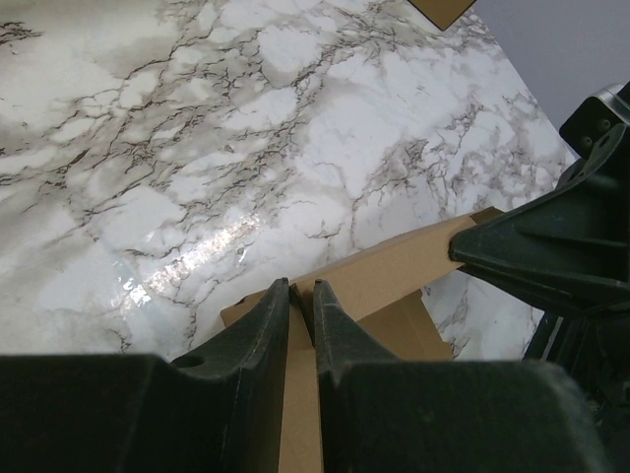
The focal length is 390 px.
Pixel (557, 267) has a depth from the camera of 191 millimetres.
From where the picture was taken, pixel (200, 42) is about 268 millimetres away.
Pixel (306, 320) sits 151 millimetres from the camera.
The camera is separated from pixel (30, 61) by 204 millimetres.
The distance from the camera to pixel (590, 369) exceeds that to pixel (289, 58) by 65 millimetres.
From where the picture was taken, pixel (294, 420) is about 212 millimetres away.
